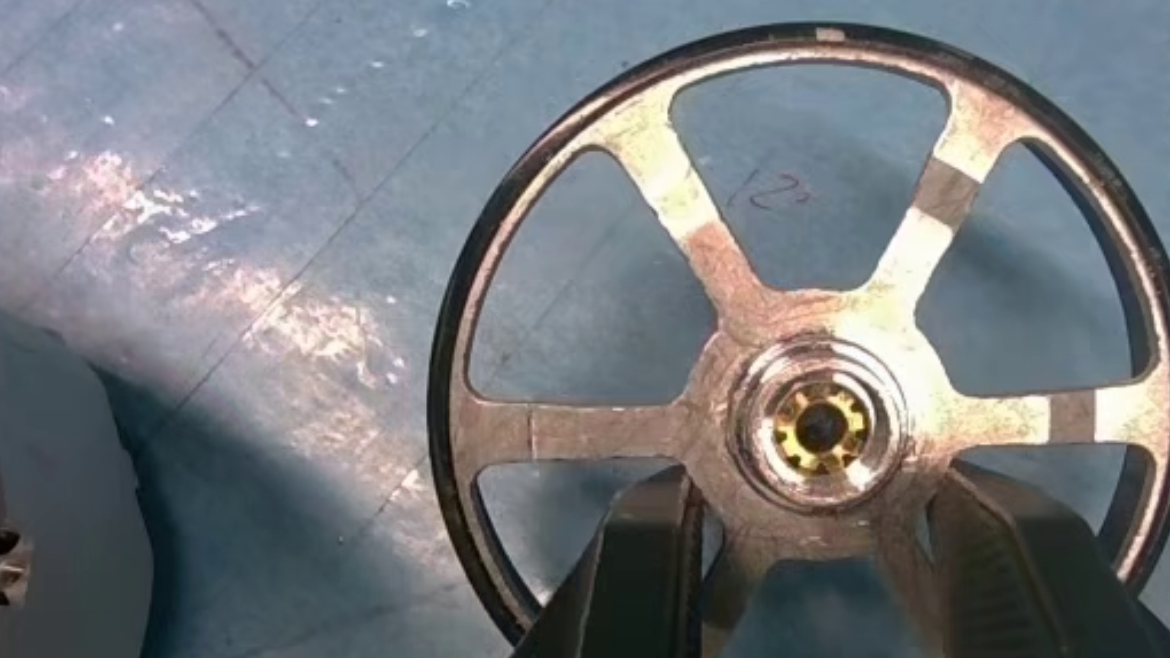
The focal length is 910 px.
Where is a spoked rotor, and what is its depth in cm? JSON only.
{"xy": [817, 425], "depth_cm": 9.4}
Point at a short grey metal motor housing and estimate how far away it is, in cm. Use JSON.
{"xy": [72, 551], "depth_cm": 10.5}
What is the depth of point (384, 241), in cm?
14.4
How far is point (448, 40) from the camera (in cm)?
15.5
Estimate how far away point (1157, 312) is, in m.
0.095
